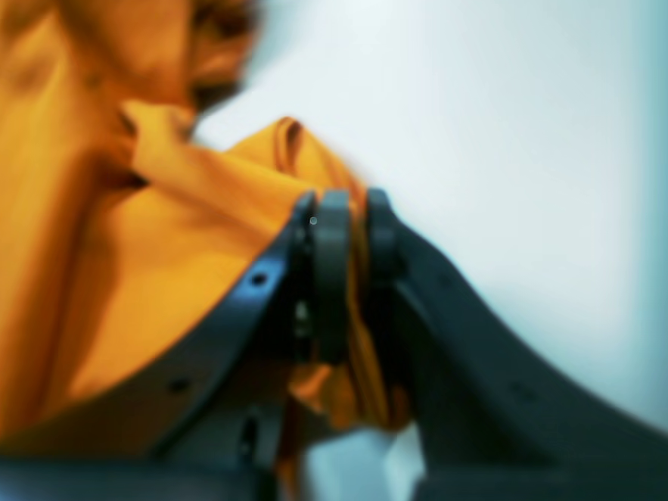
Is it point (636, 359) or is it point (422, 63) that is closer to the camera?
point (636, 359)

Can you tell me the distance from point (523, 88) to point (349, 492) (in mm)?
160

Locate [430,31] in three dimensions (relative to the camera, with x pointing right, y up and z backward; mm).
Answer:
(44, 100, -186)

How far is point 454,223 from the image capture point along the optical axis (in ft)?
0.498

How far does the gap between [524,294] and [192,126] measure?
15.2 cm

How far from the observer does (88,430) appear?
0.169 feet

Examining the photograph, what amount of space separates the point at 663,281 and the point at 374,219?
0.100 metres

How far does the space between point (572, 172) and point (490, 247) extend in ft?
0.133

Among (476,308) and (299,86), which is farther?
(299,86)

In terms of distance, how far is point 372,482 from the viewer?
128 millimetres

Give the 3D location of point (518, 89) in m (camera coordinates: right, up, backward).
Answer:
(0.075, 0.065, -0.163)

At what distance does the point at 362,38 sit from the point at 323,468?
0.183 metres

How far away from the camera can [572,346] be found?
0.126m

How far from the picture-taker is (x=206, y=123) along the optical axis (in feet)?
0.629

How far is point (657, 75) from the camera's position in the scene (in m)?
0.147

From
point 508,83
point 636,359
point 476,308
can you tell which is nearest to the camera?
point 476,308

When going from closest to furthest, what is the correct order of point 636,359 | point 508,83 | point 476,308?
1. point 476,308
2. point 636,359
3. point 508,83

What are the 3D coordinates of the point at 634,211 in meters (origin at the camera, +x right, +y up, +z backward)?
(0.101, 0.013, -0.135)

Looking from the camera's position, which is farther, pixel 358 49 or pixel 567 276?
pixel 358 49

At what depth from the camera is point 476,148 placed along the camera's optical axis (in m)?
0.160

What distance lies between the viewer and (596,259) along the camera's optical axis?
0.436ft

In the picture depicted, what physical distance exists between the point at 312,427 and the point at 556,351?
0.082 meters

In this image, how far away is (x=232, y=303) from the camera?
0.253ft
